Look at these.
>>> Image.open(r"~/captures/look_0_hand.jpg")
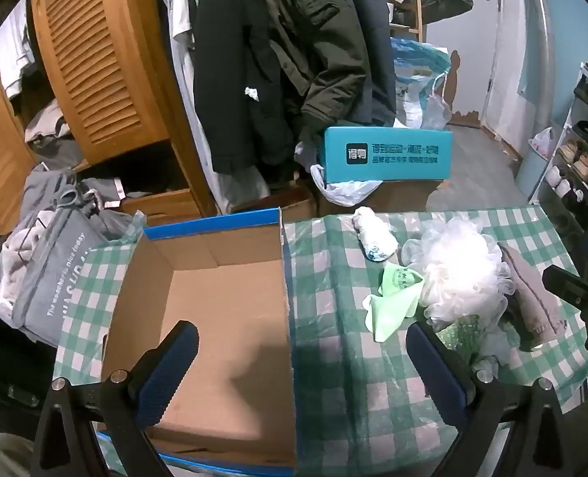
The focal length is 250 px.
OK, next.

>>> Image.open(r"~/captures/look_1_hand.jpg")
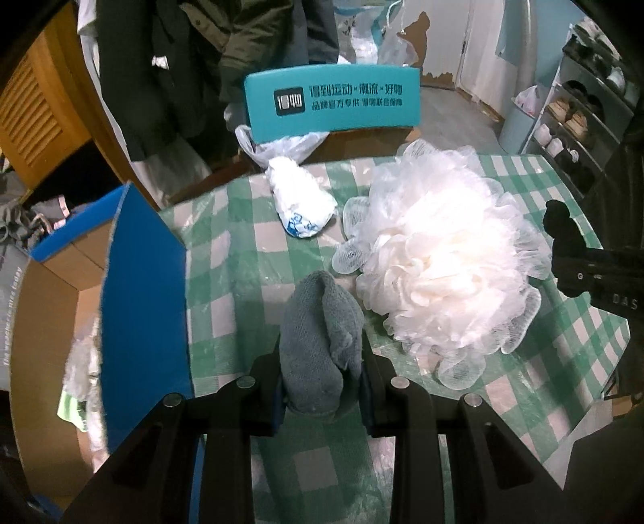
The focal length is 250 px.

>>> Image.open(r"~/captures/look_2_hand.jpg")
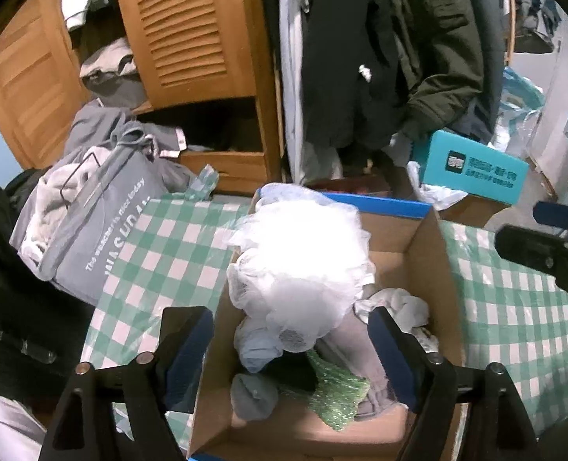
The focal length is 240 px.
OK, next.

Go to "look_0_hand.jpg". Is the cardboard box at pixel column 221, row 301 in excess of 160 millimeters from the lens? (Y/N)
Y
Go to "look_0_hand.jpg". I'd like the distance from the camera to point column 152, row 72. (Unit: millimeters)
Its depth is about 505 millimeters.
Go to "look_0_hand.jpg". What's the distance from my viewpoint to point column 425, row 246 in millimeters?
That's 308 millimeters.
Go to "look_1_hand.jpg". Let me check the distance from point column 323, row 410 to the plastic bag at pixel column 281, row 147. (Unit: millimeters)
Somewhere around 433 millimeters.
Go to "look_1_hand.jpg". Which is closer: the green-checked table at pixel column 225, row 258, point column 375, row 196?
Looks like point column 375, row 196.
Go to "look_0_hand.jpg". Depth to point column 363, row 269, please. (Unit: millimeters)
Estimated at 372 millimeters.
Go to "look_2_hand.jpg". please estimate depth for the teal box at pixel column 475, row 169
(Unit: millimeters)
Maybe 435 millimeters.
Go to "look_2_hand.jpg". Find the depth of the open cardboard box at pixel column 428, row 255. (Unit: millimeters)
It's roughly 255 millimeters from the lens.
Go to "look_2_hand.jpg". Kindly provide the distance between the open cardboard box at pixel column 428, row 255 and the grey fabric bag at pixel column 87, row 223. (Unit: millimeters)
I get 547 millimeters.
